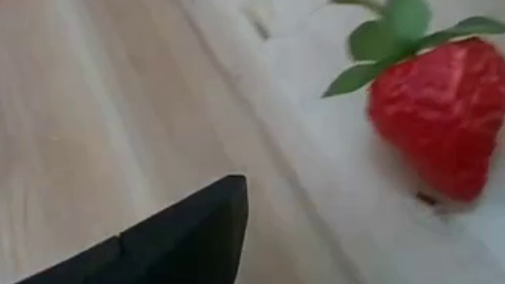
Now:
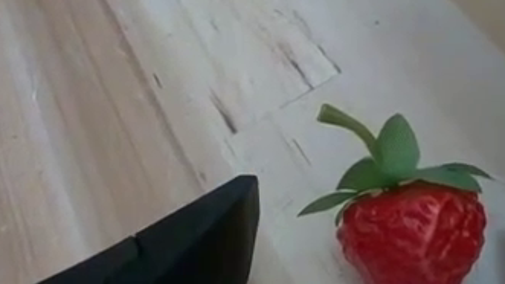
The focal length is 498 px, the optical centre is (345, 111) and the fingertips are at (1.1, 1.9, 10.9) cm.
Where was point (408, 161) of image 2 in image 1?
[418, 19]
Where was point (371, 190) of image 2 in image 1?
[390, 60]
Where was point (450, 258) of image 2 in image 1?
[480, 107]
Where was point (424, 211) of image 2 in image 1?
[446, 67]
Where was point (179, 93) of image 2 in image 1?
[211, 8]
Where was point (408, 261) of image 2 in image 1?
[436, 124]
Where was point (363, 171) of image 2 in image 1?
[374, 36]
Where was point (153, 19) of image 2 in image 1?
out of view
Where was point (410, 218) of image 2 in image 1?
[433, 78]
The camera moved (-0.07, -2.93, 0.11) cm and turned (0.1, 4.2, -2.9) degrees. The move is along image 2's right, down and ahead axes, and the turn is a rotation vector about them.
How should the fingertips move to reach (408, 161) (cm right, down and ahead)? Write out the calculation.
Same point in image 1: (418, 19)
Lens distortion: small
With the camera's turn undone = (418, 19) rotated by (-0.1, -4.2, 2.9) degrees = (386, 24)
Shift in y = 24 - 161 = -137 px
Pixels from centre = 24 - 111 = -87 px
Depth = (focal length · move down - pixels from centre · move ahead) / shift = (498 · (-2.93) - (-87) · 0.11) / (-137) = (-1459.14 - (-9.57)) / (-137) = -1449.57 / (-137) = 10.6 cm
Right of the camera = (x - centre x) · depth / focal length = (408 - 345) · 10.6 / 498 = 1.3 cm
Down from the camera = (y - centre y) · depth / focal length = (161 - 111) · 10.6 / 498 = 1.1 cm
Offset = (right, down, depth) - fingertips = (1.3, 1.1, 10.6) - (1.1, 1.9, 10.9) = (0.2, -0.8, -0.3) cm
Between the fingers? yes
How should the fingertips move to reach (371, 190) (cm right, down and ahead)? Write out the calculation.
Same point in image 1: (390, 60)
Lens distortion: small
With the camera's turn undone = (390, 60) rotated by (-0.1, -4.2, 2.9) degrees = (356, 62)
Shift in y = 62 - 190 = -128 px
Pixels from centre = 62 - 111 = -49 px
Depth = (focal length · move down - pixels from centre · move ahead) / shift = (498 · (-2.93) - (-49) · 0.11) / (-128) = (-1459.14 - (-5.39)) / (-128) = -1453.75 / (-128) = 11.4 cm
Right of the camera = (x - centre x) · depth / focal length = (371 - 345) · 11.4 / 498 = 0.6 cm
Down from the camera = (y - centre y) · depth / focal length = (190 - 111) · 11.4 / 498 = 1.8 cm
Offset = (right, down, depth) - fingertips = (0.6, 1.8, 11.4) - (1.1, 1.9, 10.9) = (-0.5, -0.1, 0.5) cm
Between the fingers? yes
